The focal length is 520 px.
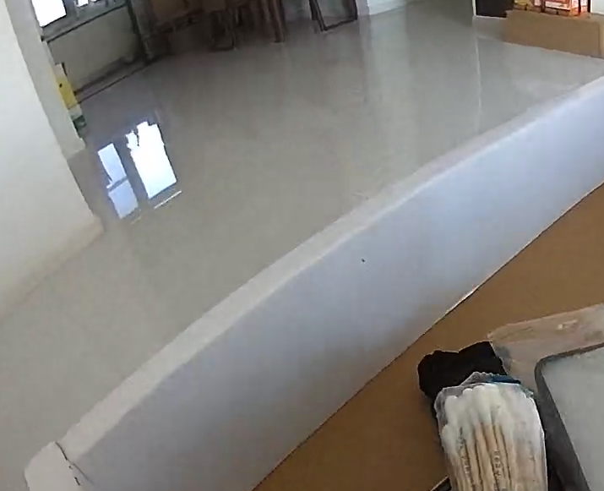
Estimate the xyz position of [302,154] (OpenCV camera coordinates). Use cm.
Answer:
(-0.8, -36.6, 208.5)

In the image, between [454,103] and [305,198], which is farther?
[454,103]

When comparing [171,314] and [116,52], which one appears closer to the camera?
[171,314]

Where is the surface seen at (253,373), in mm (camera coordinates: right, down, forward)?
(-21, 53, 214)

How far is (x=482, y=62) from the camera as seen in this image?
2.551m

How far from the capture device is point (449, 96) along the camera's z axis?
223.2 centimetres

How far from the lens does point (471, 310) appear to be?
297 millimetres

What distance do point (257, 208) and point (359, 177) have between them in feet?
1.183

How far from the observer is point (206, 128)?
8.852 feet

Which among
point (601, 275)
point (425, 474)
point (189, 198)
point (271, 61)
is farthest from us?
point (271, 61)

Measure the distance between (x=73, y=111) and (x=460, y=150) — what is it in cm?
370.2

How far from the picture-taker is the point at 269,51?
385.9 centimetres

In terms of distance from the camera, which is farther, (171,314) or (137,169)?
(137,169)

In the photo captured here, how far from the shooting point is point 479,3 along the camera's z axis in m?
3.128

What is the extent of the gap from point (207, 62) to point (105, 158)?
5.671ft

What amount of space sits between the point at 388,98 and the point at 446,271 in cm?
224.3

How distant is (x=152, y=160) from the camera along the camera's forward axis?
2525mm

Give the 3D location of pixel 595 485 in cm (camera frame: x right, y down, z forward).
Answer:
(9.4, 7.6, 13.7)

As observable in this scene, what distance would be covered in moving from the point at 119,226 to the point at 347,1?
3069mm

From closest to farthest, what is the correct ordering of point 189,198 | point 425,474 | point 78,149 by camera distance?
point 425,474, point 189,198, point 78,149

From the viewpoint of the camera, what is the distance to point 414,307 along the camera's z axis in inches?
10.74

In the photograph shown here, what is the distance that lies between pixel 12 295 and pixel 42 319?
0.171 metres

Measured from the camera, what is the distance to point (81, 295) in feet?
5.479
